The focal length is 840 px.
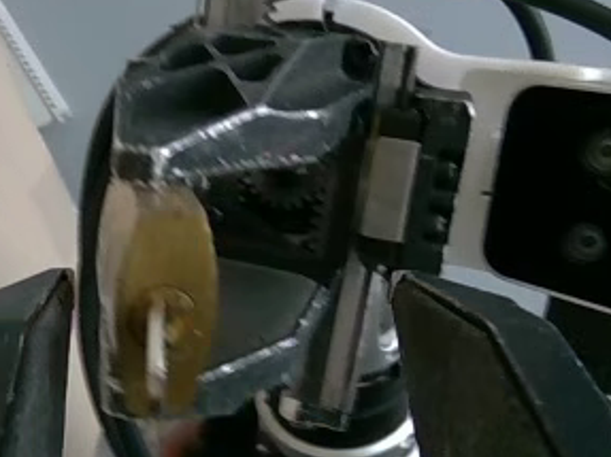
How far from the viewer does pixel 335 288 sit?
0.541ft

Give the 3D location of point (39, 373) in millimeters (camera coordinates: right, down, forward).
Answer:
(-27, 15, 82)

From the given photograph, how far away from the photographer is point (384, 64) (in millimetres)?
158

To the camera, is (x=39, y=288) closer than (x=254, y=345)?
Yes

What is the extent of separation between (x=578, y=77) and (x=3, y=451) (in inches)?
5.29

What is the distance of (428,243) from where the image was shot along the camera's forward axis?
0.163 metres

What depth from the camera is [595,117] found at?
165 mm

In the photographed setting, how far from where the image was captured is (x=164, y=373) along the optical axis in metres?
0.090

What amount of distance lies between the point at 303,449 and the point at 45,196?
1.023ft

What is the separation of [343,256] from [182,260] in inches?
3.04

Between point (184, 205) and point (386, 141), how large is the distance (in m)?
0.076

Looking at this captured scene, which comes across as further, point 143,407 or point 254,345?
point 254,345

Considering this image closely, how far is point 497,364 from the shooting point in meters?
0.081

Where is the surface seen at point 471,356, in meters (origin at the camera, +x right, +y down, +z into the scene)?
(0.016, 0.013, 0.086)

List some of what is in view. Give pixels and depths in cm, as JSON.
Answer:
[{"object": "key", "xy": [154, 353], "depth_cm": 8.5}]

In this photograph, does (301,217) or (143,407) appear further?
(301,217)

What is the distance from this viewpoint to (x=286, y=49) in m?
0.140

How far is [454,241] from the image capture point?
0.588 feet
